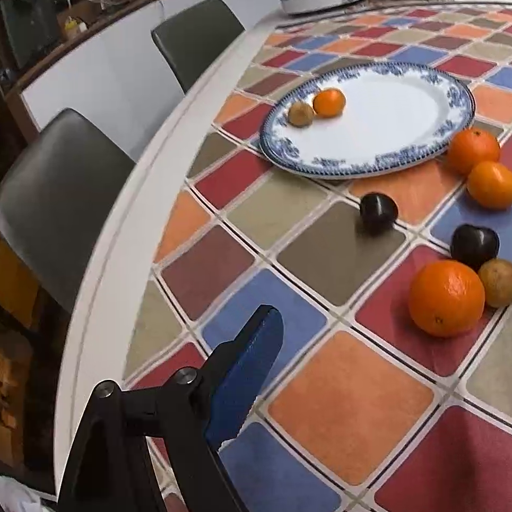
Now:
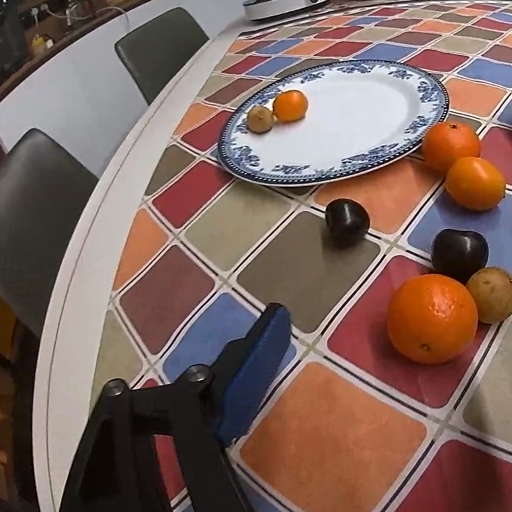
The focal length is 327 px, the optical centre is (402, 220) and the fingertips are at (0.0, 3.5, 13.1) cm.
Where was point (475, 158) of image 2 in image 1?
[494, 163]
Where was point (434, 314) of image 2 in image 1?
[448, 292]
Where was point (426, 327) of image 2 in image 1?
[441, 305]
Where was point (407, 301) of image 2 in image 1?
[426, 282]
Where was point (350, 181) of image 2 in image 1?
[382, 177]
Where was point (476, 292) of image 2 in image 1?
[486, 279]
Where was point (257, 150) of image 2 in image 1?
[297, 143]
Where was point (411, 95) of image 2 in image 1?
[441, 100]
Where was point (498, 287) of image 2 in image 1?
[504, 276]
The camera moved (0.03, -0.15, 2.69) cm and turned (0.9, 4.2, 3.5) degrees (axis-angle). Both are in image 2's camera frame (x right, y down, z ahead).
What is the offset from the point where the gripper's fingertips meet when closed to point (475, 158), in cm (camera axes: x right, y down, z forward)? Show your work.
Same point in image 1: (494, 163)
Lens distortion: too large to triangulate
Depth by eye ≈ 19.3 cm
Right of the camera ≈ 4.5 cm
Down from the camera ≈ -3.8 cm
From the fingertips = (right, down, depth) - fingertips = (4.5, -3.8, 19.3) - (0.0, 3.5, 13.1) = (4.5, -7.3, 6.2) cm
Between the fingers? no
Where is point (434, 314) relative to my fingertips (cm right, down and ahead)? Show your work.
Same point in image 1: (448, 292)
Lens distortion: too large to triangulate
Depth by eye ≈ 12.5 cm
Right of the camera = (x - centre x) * depth / focal length = (434 - 402) * 12.5 / 327 = 1.2 cm
Down from the camera = (y - centre y) * depth / focal length = (314 - 220) * 12.5 / 327 = 3.6 cm
From the fingertips = (right, down, depth) - fingertips = (1.2, 3.6, 12.5) - (0.0, 3.5, 13.1) = (1.2, 0.1, -0.6) cm
Between the fingers? yes
